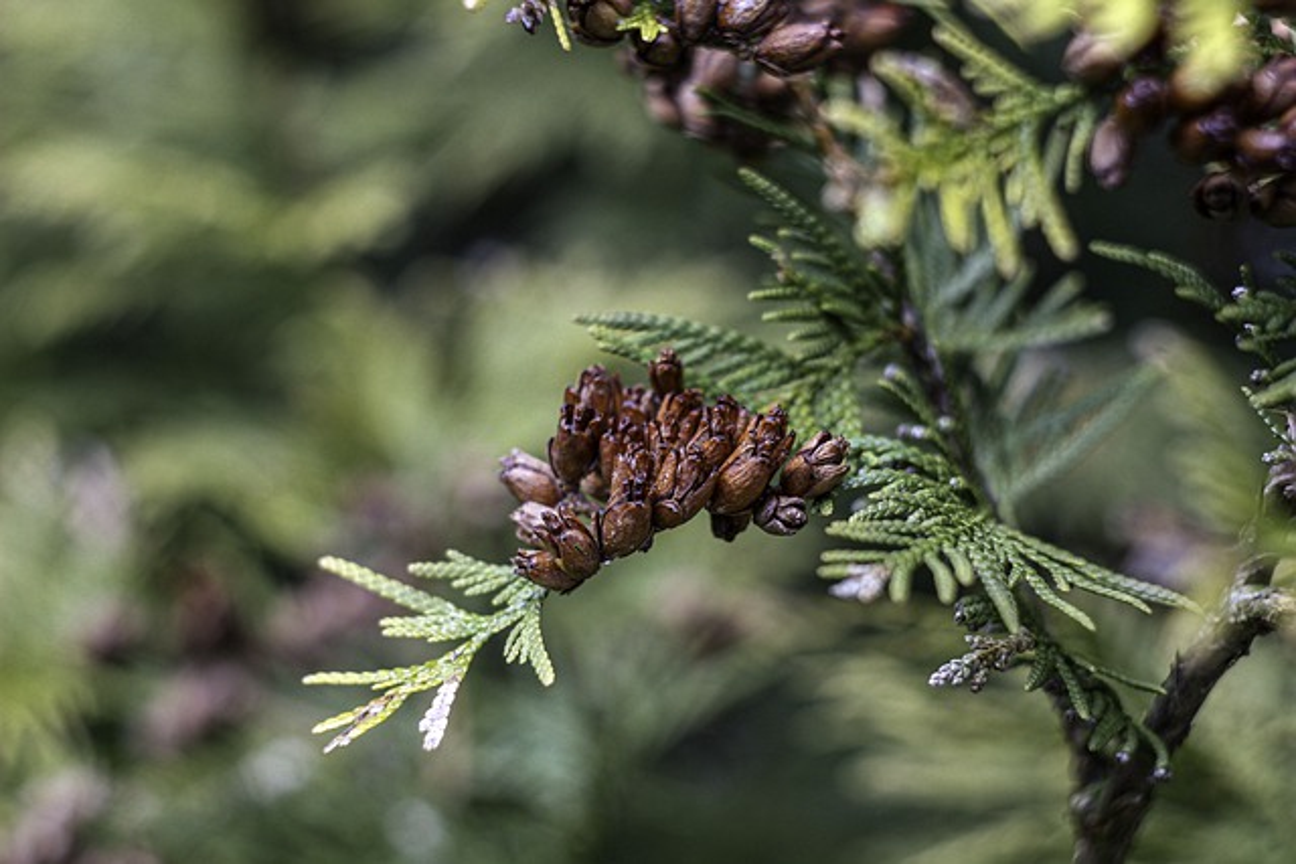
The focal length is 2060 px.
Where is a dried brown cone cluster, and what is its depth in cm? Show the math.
Pixel: (655, 472)
Edge pixels: (517, 496), (845, 440)
Span in pixels = √((845 - 517)² + (496 - 440)²) = 333 px
Actual span ≈ 3.1 cm
Distance = focal length · actual span / span in pixels = 2060 · 3.1 / 333 = 19.2 cm
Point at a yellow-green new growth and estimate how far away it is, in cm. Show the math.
Pixel: (438, 628)
Edge pixels: (312, 729), (531, 583)
Span in pixels = √((531 - 312)² + (729 - 583)²) = 263 px
Actual span ≈ 2.4 cm
Distance = focal length · actual span / span in pixels = 2060 · 2.4 / 263 = 18.8 cm
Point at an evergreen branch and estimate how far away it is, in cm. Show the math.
Pixel: (958, 541)
Edge pixels: (853, 484), (1193, 606)
Span in pixels = √((1193 - 853)² + (606 - 484)²) = 361 px
Actual span ≈ 3.4 cm
Distance = focal length · actual span / span in pixels = 2060 · 3.4 / 361 = 19.4 cm
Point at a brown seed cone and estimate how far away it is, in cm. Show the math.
Pixel: (752, 462)
Edge pixels: (719, 512), (784, 411)
Span in pixels = √((784 - 719)² + (512 - 411)²) = 120 px
Actual span ≈ 1.1 cm
Distance = focal length · actual span / span in pixels = 2060 · 1.1 / 120 = 18.9 cm
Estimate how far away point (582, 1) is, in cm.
19.5
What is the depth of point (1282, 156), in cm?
19.1
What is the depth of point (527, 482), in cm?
20.2
